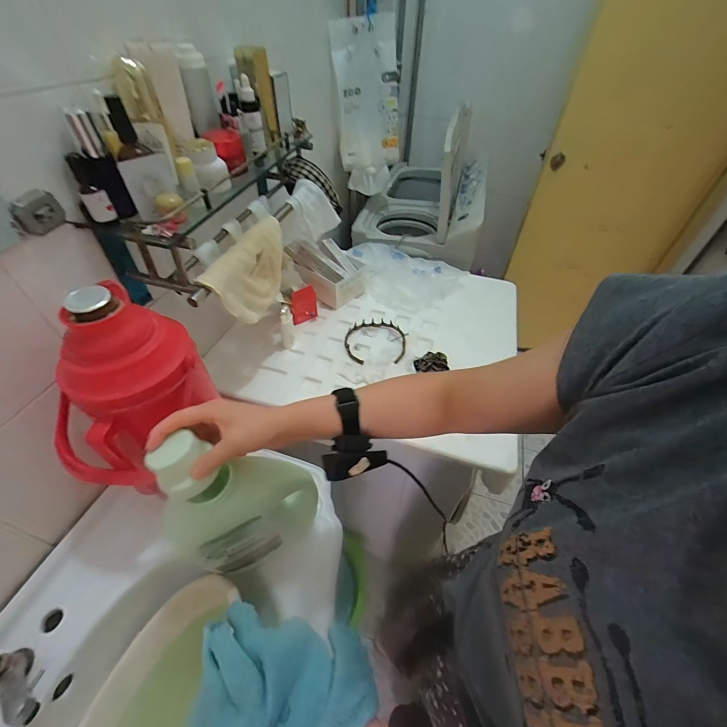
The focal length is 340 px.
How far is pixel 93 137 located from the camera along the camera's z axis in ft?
1.409

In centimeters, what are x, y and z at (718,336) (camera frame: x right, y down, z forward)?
(18.8, -1.4, 18.2)

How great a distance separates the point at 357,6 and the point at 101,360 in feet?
4.252

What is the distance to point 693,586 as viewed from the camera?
15.8 centimetres

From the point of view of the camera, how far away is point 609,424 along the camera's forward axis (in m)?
0.223

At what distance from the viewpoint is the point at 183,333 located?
1.530ft

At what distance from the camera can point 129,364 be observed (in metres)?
0.406

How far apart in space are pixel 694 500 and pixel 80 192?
658 millimetres

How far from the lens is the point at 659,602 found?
0.555 ft

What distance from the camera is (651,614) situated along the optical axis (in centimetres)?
17.1

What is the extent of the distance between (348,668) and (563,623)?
0.579 feet

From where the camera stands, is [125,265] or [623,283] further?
[125,265]

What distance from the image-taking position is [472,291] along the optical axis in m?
0.988

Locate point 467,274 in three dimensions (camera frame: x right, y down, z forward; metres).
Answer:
(0.297, -0.254, 0.986)

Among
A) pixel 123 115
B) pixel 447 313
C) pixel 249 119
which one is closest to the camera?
pixel 123 115

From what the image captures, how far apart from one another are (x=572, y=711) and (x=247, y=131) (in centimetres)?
82.0

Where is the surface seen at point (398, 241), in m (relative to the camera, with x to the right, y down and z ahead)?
(0.122, -0.423, 1.193)

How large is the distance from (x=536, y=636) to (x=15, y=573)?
2.245 feet

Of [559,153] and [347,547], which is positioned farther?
[559,153]

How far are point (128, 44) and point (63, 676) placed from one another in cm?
86.4

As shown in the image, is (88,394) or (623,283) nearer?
(623,283)

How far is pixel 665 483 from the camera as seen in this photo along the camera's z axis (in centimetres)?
18.0

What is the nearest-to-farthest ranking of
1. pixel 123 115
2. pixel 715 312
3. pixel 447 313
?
pixel 715 312 → pixel 123 115 → pixel 447 313
